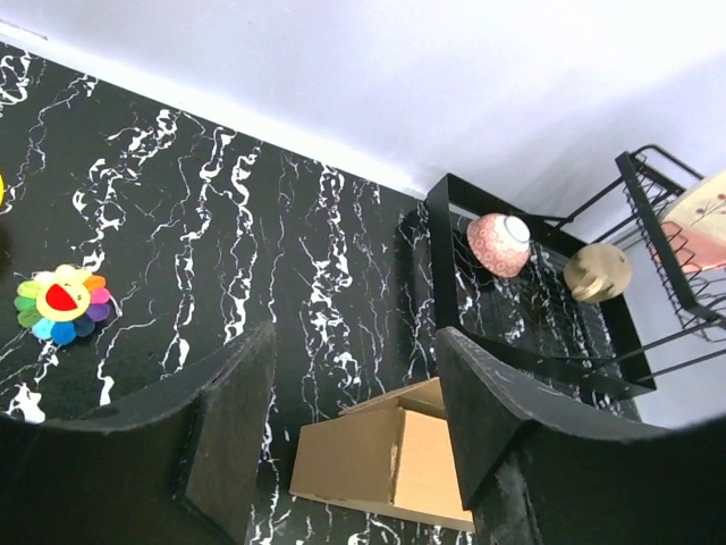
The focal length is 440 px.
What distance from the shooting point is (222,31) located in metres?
0.534

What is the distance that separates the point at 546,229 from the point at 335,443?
605 mm

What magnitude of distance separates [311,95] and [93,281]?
374 millimetres

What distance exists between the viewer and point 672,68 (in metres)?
0.588

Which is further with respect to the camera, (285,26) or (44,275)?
(285,26)

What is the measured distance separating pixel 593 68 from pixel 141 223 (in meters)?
0.604

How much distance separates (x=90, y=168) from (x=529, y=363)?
0.604 meters

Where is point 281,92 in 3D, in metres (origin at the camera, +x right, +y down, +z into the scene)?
(-0.114, -0.254, 0.608)

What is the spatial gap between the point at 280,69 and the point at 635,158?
525 millimetres

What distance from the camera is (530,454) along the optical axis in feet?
0.237

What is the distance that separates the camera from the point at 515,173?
756 mm

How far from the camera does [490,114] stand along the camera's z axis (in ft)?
2.130

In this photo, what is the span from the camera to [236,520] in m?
0.102

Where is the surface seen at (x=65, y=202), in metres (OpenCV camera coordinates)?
(-0.308, -0.076, 0.450)

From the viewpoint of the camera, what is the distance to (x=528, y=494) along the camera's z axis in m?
0.074

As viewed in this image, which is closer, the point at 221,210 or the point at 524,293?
the point at 221,210

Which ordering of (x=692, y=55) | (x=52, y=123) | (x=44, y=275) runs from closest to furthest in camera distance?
(x=44, y=275) < (x=52, y=123) < (x=692, y=55)

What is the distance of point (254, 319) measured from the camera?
0.491m

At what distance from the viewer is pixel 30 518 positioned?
43 millimetres

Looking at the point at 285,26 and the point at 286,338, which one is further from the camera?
the point at 285,26

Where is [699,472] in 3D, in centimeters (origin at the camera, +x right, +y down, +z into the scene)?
(3.0, 1.7, 3.9)

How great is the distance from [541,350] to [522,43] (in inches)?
17.87

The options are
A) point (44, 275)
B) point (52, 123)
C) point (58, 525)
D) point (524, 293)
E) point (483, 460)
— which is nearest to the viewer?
point (58, 525)
